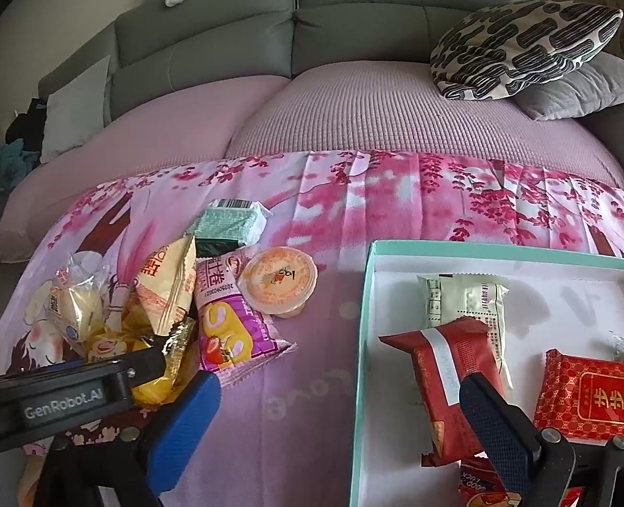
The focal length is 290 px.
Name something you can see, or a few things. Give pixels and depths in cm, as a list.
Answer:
- jelly cup (281, 280): 17.5 cm
- pink cartoon-print cloth (313, 418): 14.6 cm
- white packet (465, 304): 15.5 cm
- teal box (365, 285): 16.7 cm
- pink sofa seat (379, 112): 39.0 cm

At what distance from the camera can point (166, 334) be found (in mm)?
146

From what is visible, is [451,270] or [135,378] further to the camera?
[451,270]

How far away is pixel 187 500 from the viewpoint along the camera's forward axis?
0.117m

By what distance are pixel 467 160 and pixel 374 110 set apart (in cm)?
16.4

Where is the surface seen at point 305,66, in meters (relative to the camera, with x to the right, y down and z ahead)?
(-0.033, -0.581, 0.762)

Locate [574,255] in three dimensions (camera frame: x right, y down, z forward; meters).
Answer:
(0.205, -0.006, 0.159)

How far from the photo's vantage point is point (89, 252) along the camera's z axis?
0.896 feet

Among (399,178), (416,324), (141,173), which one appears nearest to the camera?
(416,324)

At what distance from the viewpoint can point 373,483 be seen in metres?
0.115

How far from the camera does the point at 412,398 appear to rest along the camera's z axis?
14.3 cm

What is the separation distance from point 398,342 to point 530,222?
0.666ft

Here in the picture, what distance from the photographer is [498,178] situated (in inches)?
10.69

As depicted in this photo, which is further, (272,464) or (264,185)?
(264,185)

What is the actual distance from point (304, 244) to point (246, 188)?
0.367 ft

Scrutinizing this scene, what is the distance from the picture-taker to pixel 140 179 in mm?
377

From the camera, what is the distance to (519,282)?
179 millimetres

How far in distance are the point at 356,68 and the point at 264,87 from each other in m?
0.250
